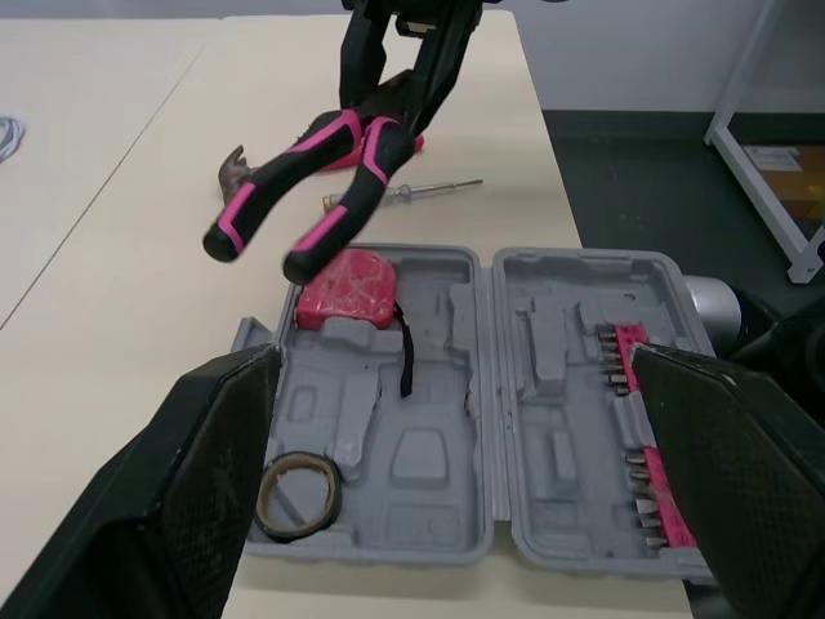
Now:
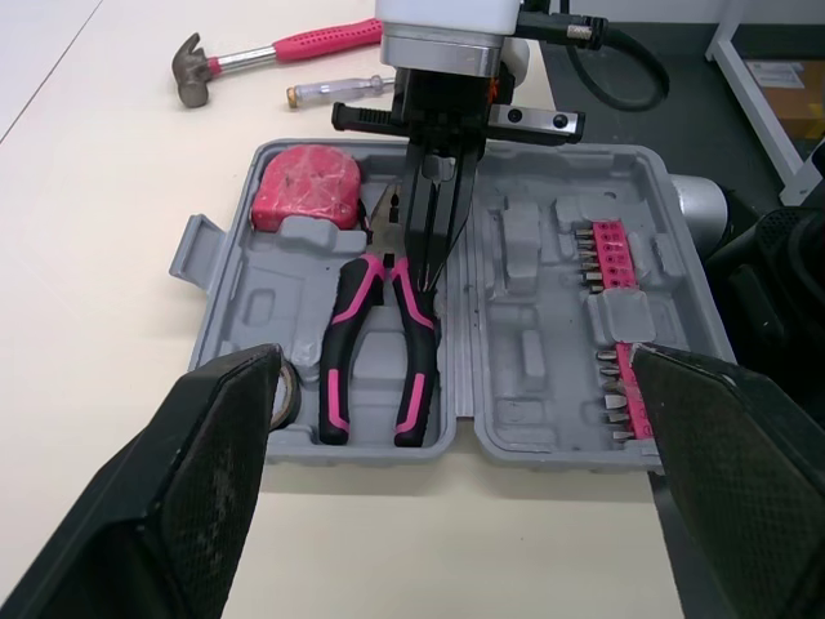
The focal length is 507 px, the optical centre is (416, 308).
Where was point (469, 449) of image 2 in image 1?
[507, 556]
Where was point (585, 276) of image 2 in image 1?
[611, 378]
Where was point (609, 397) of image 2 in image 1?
[640, 502]
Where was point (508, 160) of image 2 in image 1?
[533, 264]
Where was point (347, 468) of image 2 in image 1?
[387, 569]
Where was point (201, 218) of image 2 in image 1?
[252, 320]
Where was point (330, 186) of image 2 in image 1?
[369, 288]
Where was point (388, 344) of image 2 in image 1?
[426, 443]
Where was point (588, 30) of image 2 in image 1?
moved
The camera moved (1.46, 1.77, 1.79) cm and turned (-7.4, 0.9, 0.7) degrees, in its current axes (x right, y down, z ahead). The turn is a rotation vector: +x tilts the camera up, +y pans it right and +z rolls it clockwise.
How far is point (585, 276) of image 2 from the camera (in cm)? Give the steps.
In image 1: (611, 378)
Lens distortion: small
Corrected for the turn = (611, 378) rotated by (7.4, -0.9, -0.7) degrees = (601, 310)
Shift in y = 310 - 276 = 34 px
Pixels from centre = 310 - 308 = 2 px
Depth = (focal length · move down - pixels from centre · move ahead) / shift = (507 · 1.77 - 2 · 1.79) / 34 = (897.39 - 3.58) / 34 = 893.81 / 34 = 26.3 cm
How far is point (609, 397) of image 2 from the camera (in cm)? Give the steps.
In image 1: (640, 502)
Lens distortion: small
Corrected for the turn = (640, 502) rotated by (7.4, -0.9, -0.7) degrees = (624, 427)
Shift in y = 427 - 397 = 30 px
Pixels from centre = 427 - 308 = 119 px
Depth = (focal length · move down - pixels from centre · move ahead) / shift = (507 · 1.77 - 119 · 1.79) / 30 = (897.39 - 213.01) / 30 = 684.38 / 30 = 22.8 cm
